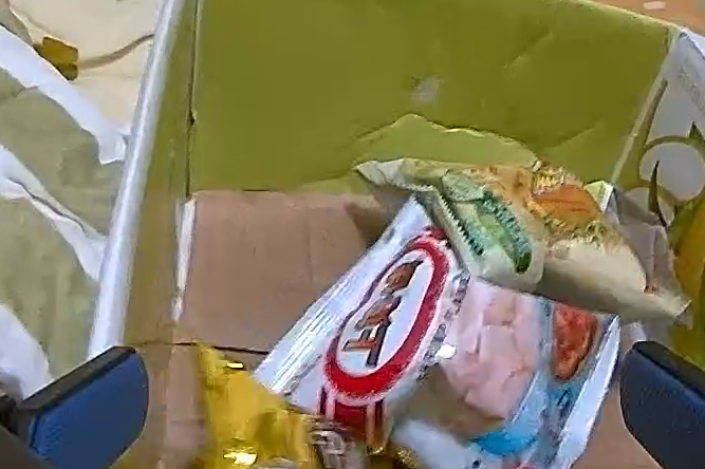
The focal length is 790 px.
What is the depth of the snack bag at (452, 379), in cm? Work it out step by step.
Actual span: about 6.9 cm
Endpoints: (399, 456), (516, 290)
Span in the image = sqrt((516 - 399)^2 + (456 - 290)^2) = 203 px
Depth = focal length * actual span / span in the image = 790 * 6.9 / 203 = 26.9 cm
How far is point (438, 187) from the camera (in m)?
0.32
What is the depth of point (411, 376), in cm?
24.6
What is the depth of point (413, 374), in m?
0.25
